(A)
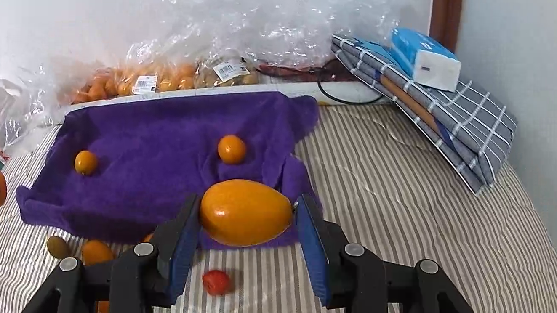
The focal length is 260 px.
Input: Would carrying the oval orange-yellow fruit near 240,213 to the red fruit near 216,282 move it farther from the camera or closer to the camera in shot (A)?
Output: Farther.
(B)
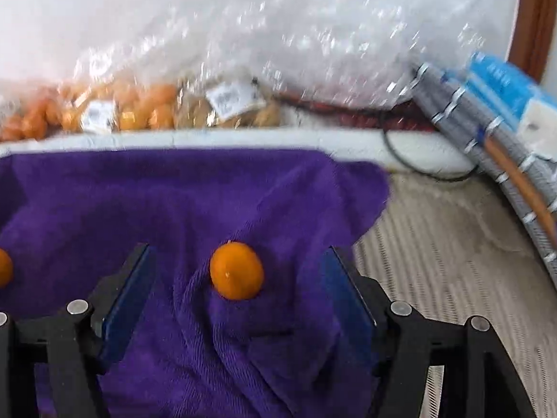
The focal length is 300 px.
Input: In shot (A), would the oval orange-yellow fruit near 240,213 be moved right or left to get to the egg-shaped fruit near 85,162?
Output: Left.
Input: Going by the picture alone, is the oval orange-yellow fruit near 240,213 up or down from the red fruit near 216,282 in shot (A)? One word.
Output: Up.
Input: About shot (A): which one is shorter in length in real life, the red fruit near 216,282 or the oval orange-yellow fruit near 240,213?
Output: The red fruit.
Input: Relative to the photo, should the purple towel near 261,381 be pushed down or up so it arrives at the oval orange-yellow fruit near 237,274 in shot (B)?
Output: Up.
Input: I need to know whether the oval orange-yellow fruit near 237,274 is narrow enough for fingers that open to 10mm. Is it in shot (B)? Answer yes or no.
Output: No.
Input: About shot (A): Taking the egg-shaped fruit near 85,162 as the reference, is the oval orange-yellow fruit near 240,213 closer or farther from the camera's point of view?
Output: Closer.
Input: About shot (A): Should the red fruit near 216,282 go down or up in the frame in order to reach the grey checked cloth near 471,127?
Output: Up.
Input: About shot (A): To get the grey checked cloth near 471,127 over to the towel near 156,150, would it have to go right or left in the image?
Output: Left.
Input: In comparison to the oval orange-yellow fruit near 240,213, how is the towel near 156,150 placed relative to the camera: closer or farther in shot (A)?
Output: Farther.
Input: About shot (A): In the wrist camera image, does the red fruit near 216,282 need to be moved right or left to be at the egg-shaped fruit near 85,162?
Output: Left.
